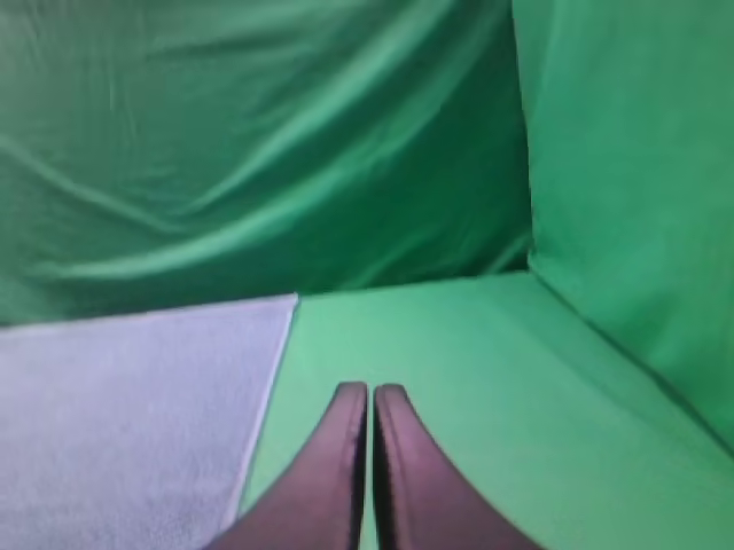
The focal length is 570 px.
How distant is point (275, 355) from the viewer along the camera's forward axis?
1.951 feet

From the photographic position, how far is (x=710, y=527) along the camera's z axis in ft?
1.079

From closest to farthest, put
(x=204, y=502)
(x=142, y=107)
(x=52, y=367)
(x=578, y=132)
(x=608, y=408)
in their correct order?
(x=204, y=502), (x=608, y=408), (x=578, y=132), (x=52, y=367), (x=142, y=107)

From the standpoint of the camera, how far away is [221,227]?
75.4cm

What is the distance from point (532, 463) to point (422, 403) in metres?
0.109

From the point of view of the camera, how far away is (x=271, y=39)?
2.208ft

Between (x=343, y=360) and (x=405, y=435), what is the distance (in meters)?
0.482

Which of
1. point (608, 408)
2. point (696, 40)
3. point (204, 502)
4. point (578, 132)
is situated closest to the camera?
point (696, 40)

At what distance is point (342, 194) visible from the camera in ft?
2.390

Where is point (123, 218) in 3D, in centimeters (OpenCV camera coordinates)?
(-32.0, -5.8, 75.4)

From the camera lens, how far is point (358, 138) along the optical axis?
2.313ft

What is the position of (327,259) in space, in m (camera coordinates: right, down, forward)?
(-0.051, -0.003, 0.759)

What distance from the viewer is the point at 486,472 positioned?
395mm

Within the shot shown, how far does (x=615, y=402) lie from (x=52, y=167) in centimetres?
70.2

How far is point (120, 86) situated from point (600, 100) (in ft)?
1.795

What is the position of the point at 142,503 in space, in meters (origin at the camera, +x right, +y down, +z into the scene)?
(-0.159, 0.173, 0.408)

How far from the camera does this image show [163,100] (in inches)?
27.65

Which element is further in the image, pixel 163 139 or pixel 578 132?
pixel 163 139

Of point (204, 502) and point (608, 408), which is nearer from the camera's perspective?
point (204, 502)

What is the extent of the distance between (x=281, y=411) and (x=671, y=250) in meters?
0.336

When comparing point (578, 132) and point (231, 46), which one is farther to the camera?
point (231, 46)

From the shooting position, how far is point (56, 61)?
2.261 feet

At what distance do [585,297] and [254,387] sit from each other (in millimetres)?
345
